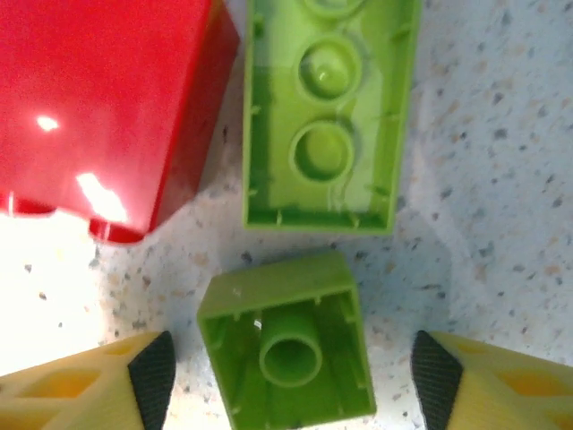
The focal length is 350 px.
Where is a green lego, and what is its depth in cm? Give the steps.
Location: (281, 322)
Endpoints: (210, 360), (362, 330)
Size in the image = sqrt((362 - 210)^2 + (360 - 330)^2) = 155 px
True size: about 3.1 cm
Depth = focal length * true size / size in the image = 350 * 3.1 / 155 = 7.0 cm
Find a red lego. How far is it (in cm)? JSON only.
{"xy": [112, 85], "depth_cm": 4.8}
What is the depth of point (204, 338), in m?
0.069
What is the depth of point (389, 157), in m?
0.072
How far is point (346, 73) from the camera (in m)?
0.068
